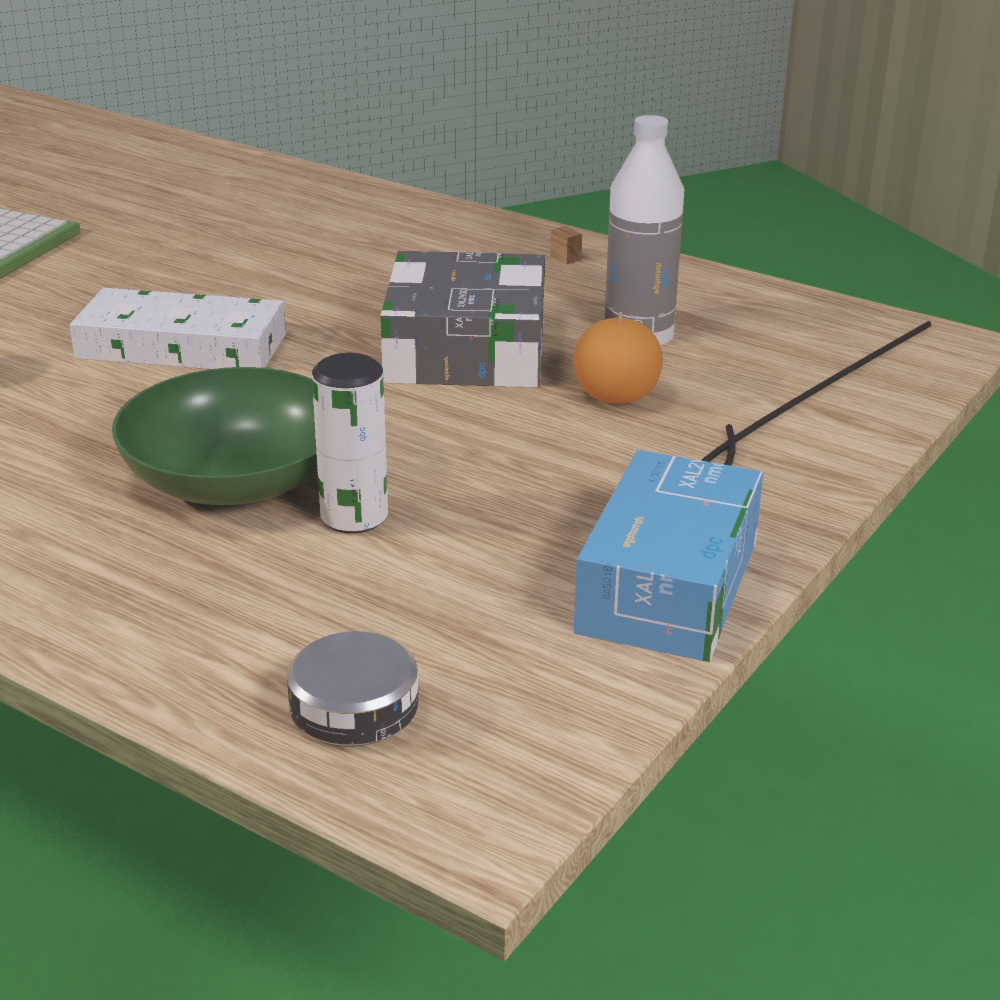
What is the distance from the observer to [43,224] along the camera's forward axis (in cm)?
172.6

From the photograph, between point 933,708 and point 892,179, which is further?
point 892,179

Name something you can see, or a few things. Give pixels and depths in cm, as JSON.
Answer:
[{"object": "box", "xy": [668, 555], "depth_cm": 108.7}, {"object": "bowl", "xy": [221, 434], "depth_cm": 134.2}]

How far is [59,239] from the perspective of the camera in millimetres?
1712

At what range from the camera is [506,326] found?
1.408 metres

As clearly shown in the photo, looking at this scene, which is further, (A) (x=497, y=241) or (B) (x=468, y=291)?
(A) (x=497, y=241)

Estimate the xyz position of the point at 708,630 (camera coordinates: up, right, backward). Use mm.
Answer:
(-89, 142, -1076)

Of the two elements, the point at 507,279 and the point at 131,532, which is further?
the point at 507,279

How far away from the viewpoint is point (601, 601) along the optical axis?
1.094m

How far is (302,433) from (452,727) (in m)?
0.389

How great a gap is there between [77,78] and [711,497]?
2.822 metres

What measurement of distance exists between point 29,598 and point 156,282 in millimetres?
568

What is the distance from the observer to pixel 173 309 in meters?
1.491

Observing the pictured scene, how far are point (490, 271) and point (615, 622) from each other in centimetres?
50.3

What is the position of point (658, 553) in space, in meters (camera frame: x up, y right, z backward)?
(-0.037, 0.109, -1.089)

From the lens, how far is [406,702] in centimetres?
101.4

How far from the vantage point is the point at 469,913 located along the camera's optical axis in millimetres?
895

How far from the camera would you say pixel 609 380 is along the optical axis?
54.04 inches
